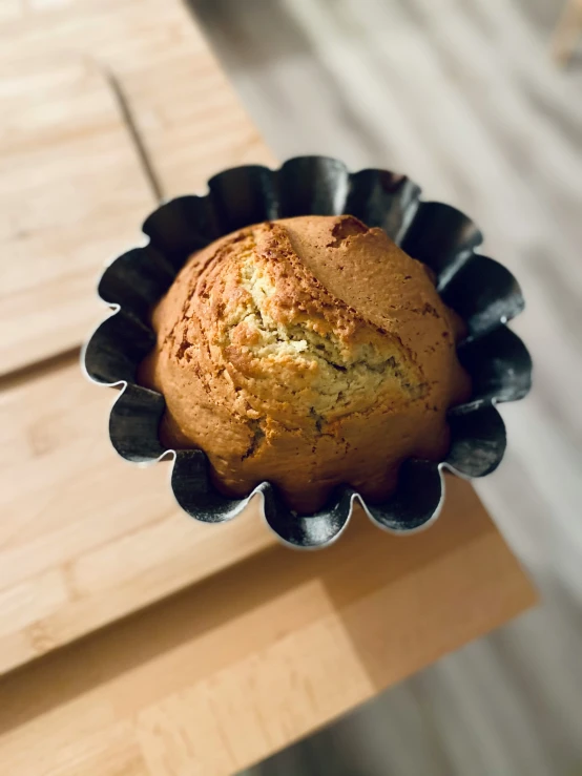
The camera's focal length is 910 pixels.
the dark metal baking tin located at column 288, row 201 camera range: 40.5 cm.
the scalloped tin rim camera range: 39.1 cm.
point column 50, row 141 camera range: 48.3 cm.
point column 372, row 209 camera range: 40.0 cm.
point column 357, row 596 camera range: 38.9 cm.
